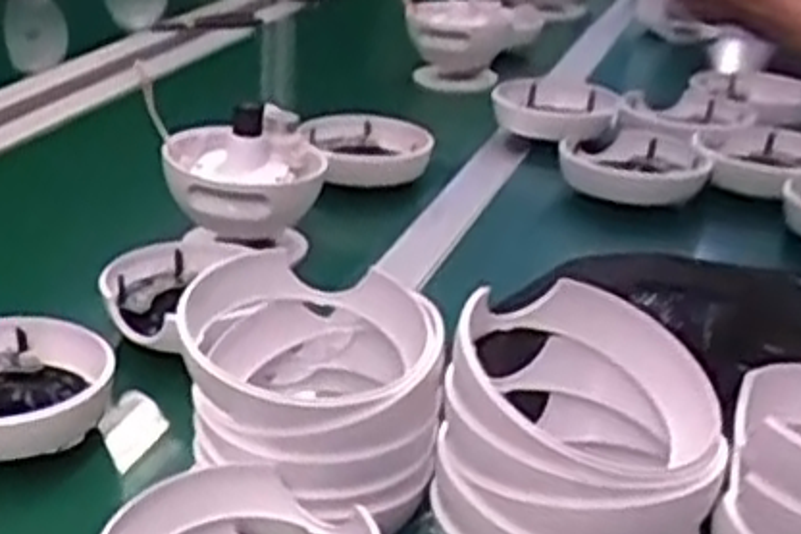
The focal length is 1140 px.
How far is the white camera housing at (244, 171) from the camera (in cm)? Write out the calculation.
Edges: (161, 165), (328, 165)
Real span ≈ 12.0 cm
Span in the image = 328 - 161 = 167 px
Depth = focal length · real span / span in the image = 1140 · 12.0 / 167 = 81.9 cm
